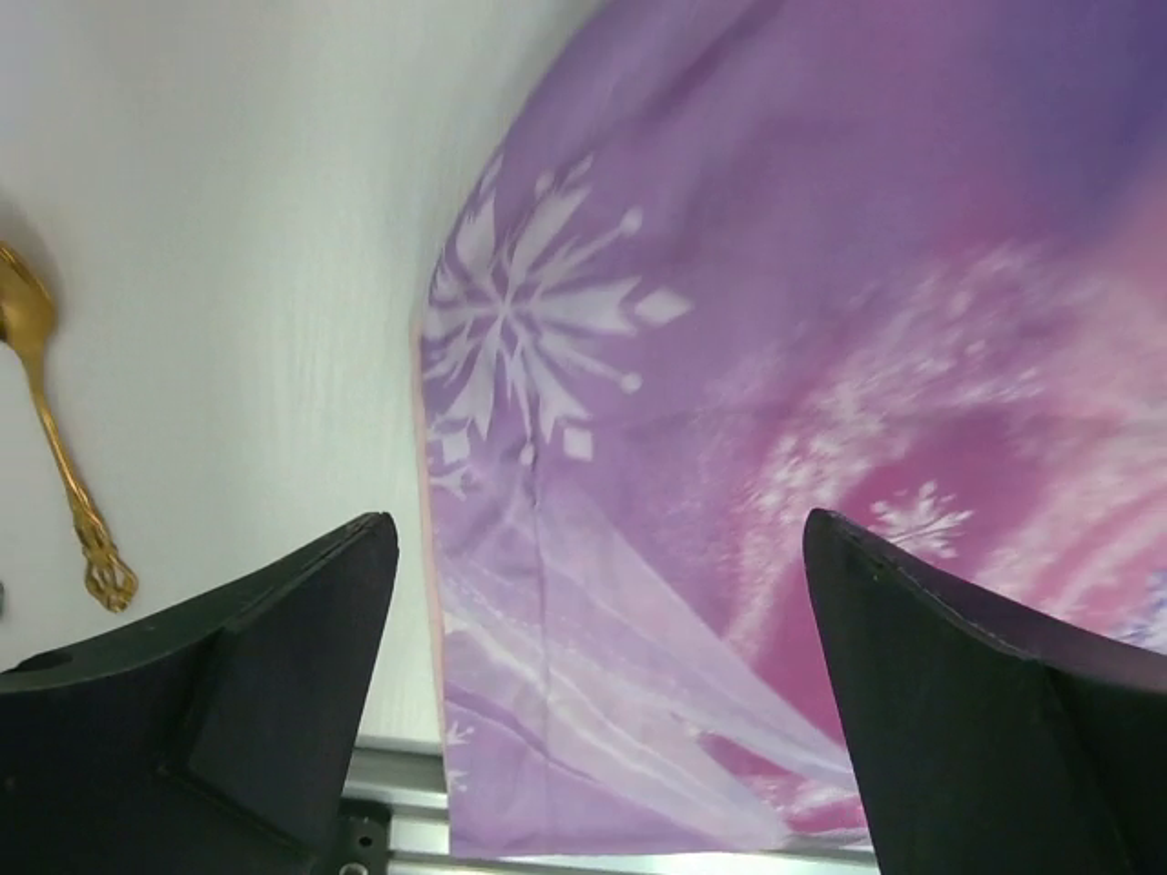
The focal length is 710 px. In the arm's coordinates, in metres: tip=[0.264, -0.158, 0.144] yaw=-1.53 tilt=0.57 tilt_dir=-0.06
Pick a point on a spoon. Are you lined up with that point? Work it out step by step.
Spoon: pixel (26, 305)
Where the gripper would land: (580, 391)
Error right in the image ≈ -0.196 m
Error up in the image ≈ 0.036 m
Image right, in the arm's axes = (cos(yaw), sin(yaw)) = (cos(-1.53), sin(-1.53)) = (0.041, -0.999)
Image up, in the arm's axes = (-sin(yaw), cos(yaw)) = (0.999, 0.041)
Move = error right · image right + error up · image up = -0.196 · (0.041, -0.999) + 0.036 · (0.999, 0.041) = (0.028, 0.197) m
New position = tip + move = (0.264, -0.158) + (0.028, 0.197) = (0.292, 0.039) m
Length of the move = √(0.028² + 0.197²) = 0.199 m
Lined up (within 0.02 m)? 0.199 ≥ 0.02, so no
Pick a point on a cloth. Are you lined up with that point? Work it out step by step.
Cloth: pixel (784, 259)
Where the gripper would land: (580, 391)
Error right in the image ≈ 0.073 m
Error up in the image ≈ 0.047 m
Image right, in the arm's axes = (cos(yaw), sin(yaw)) = (cos(-1.53), sin(-1.53)) = (0.041, -0.999)
Image up, in the arm's axes = (-sin(yaw), cos(yaw)) = (0.999, 0.041)
Move = error right · image right + error up · image up = 0.073 · (0.041, -0.999) + 0.047 · (0.999, 0.041) = (0.050, -0.071) m
New position = tip + move = (0.264, -0.158) + (0.050, -0.071) = (0.314, -0.229) m
Length of the move = √(0.050² + (-0.071)²) = 0.087 m
Lined up (within 0.02 m)? 0.087 ≥ 0.02, so no
